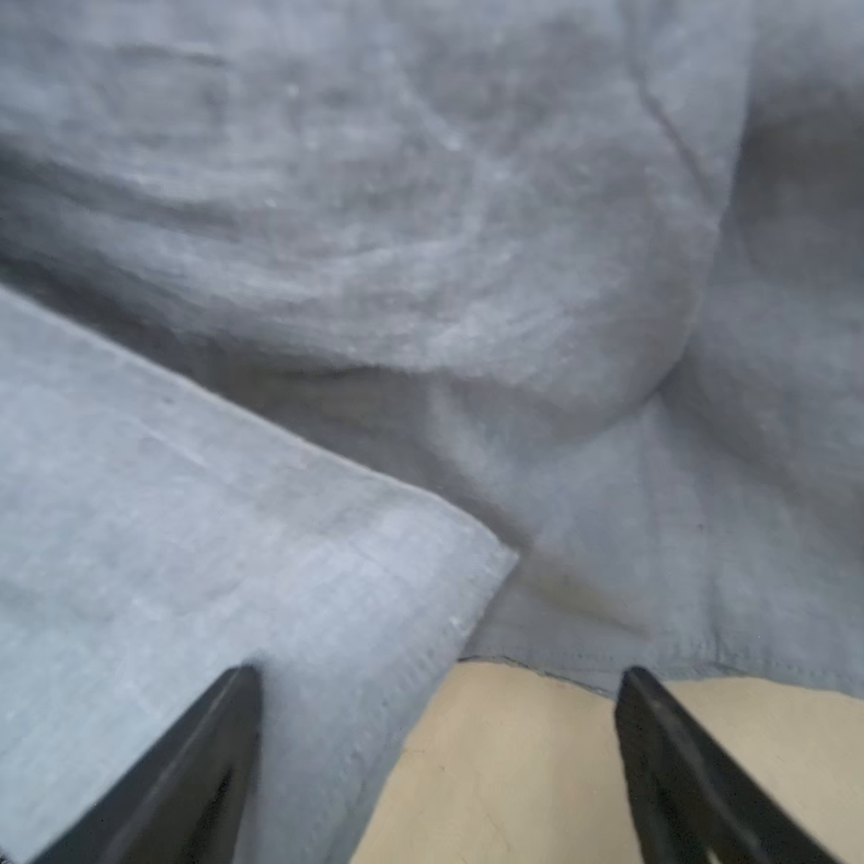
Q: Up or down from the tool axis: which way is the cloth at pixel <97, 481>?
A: It's up.
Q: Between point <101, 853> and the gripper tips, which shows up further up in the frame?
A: In the frame, the gripper tips appear further up.
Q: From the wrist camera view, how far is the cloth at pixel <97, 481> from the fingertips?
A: Looks like 74mm.
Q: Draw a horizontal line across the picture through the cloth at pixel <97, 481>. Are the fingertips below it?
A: Yes.
